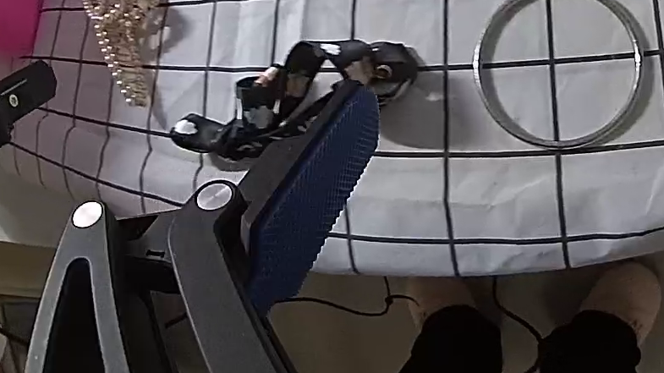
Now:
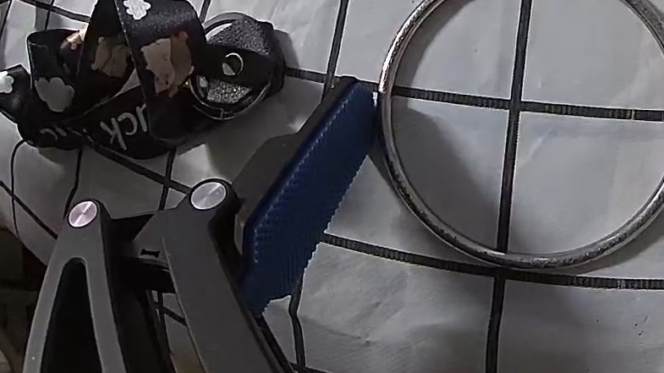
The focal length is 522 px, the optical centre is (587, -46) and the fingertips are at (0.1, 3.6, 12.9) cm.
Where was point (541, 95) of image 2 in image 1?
[564, 54]
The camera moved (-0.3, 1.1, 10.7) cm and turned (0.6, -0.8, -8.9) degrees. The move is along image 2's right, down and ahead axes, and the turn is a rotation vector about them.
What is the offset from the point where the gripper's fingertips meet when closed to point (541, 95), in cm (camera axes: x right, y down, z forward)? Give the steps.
Match in image 1: (564, 54)
Lens distortion: too large to triangulate
Estimated depth ≈ 11.4 cm
Right of the camera = (x − centre x) × depth / focal length = (541 − 587) × 11.4 / 522 = -1.0 cm
Down from the camera = (y − centre y) × depth / focal length = (95 − (-46)) × 11.4 / 522 = 3.1 cm
From the fingertips = (right, down, depth) − fingertips = (-1.0, 3.1, 11.4) − (0.1, 3.6, 12.9) = (-1.1, -0.5, -1.5) cm
Between the fingers? yes
